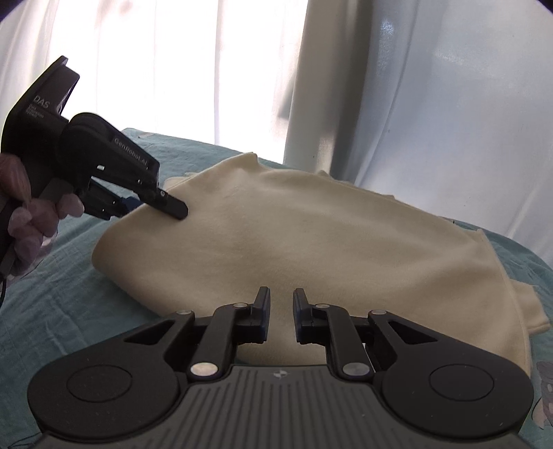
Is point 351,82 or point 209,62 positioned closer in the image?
point 351,82

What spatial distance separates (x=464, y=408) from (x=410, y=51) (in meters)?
0.452

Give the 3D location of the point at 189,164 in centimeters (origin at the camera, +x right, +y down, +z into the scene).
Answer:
(-15.1, -11.4, 40.3)

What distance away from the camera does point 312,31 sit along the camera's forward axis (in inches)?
12.27

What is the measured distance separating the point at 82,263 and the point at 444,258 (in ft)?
1.166

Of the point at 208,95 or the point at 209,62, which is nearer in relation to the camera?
the point at 209,62

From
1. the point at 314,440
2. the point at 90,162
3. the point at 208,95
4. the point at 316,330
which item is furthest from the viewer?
the point at 208,95

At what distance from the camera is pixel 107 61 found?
502 mm

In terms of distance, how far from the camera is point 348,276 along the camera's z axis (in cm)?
18.3

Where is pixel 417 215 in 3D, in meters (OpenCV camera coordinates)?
(0.171, -0.022, 0.288)

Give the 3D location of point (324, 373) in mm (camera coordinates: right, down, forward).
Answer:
(11, 34, 55)

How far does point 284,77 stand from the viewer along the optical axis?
44.5cm

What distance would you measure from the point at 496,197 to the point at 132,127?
91.3cm

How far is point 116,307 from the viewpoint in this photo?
0.172 m

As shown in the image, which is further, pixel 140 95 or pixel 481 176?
pixel 140 95

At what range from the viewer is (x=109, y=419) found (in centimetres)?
3.3

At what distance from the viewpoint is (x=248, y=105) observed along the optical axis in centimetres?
48.9

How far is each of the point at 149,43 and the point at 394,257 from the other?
2.284 feet

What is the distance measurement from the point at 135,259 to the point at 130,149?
0.084 metres

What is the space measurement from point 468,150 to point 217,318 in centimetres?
46.9

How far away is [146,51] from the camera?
469 millimetres

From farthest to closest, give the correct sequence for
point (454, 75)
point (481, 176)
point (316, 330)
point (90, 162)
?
point (481, 176) → point (454, 75) → point (90, 162) → point (316, 330)

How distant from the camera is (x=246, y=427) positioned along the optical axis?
3.9 centimetres
